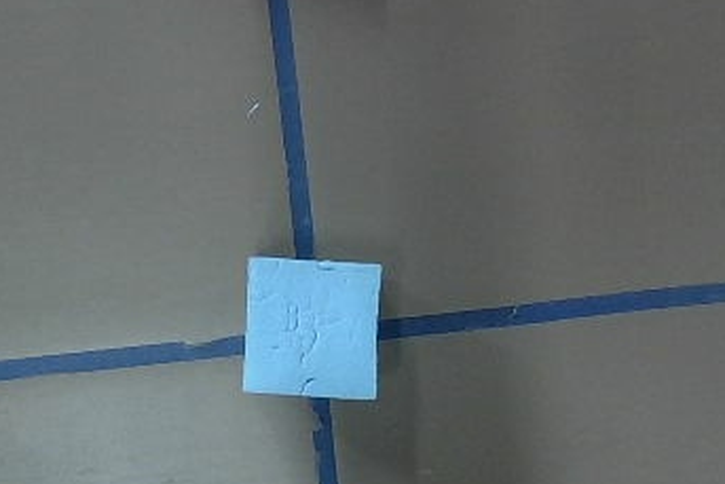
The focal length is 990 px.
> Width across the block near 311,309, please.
0.057m
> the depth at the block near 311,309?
0.441m
